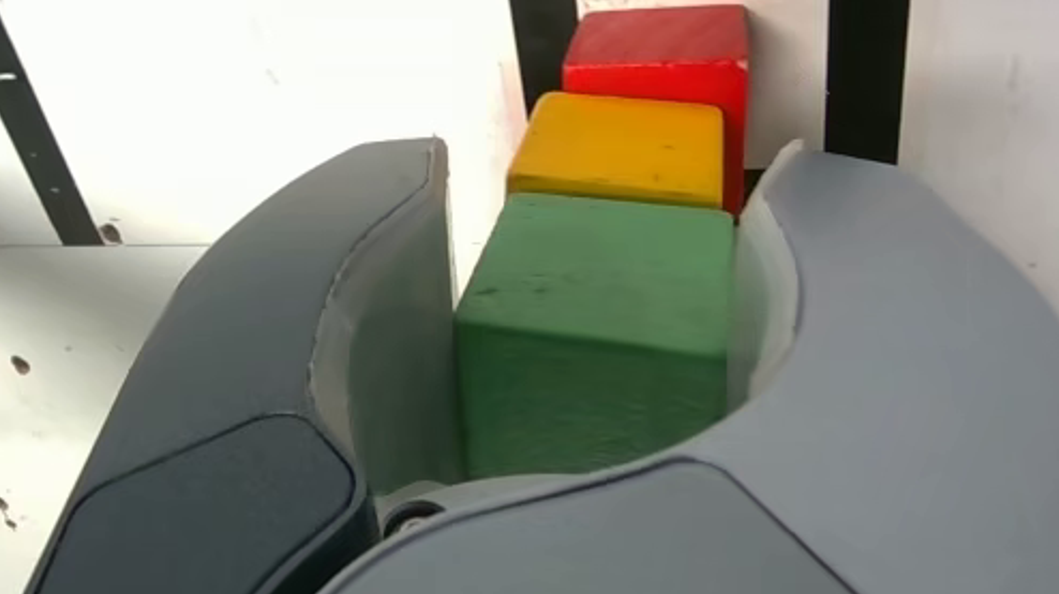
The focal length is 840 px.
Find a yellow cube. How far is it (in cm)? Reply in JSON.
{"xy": [622, 153], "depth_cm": 16.7}
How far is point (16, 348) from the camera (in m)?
0.365
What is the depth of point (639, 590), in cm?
5.5
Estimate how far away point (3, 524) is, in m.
0.450
